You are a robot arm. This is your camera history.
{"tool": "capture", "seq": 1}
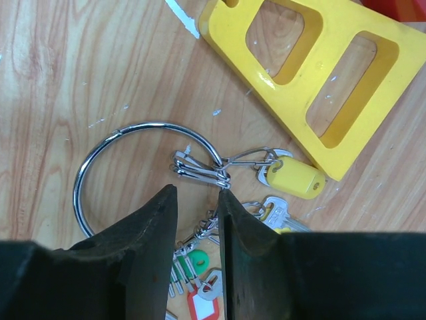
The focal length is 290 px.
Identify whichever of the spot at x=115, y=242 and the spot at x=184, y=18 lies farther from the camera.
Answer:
spot at x=184, y=18
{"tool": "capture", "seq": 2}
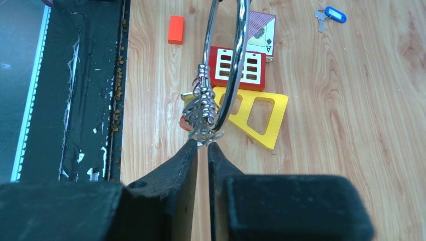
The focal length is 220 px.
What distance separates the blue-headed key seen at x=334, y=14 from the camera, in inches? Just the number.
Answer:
16.7
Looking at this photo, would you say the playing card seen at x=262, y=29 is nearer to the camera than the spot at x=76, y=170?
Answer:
no
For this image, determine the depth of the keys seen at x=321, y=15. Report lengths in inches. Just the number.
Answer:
16.8
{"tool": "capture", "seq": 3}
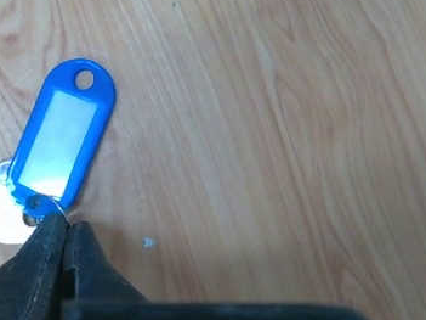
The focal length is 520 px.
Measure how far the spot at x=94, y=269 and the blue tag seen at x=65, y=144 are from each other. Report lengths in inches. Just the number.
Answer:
2.3
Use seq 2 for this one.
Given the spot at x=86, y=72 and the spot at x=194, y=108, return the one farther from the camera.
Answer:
spot at x=86, y=72
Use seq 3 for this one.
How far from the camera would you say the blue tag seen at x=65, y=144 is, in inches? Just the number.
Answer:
5.7
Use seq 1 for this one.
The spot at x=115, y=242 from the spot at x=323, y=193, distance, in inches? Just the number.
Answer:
6.6
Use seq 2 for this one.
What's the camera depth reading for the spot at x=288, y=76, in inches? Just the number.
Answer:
15.3
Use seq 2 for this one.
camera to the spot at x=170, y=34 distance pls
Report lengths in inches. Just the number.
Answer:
14.9
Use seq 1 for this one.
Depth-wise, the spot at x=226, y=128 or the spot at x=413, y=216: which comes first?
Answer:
spot at x=226, y=128
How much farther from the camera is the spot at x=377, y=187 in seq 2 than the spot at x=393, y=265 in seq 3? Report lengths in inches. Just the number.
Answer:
7.9
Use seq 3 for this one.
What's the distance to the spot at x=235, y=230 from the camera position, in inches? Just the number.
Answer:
5.9
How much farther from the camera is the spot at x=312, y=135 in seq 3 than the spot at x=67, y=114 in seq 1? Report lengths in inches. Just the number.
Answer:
0.9
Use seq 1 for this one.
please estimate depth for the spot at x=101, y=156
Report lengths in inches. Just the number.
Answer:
5.7
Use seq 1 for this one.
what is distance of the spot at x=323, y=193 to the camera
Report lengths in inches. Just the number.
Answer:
8.2
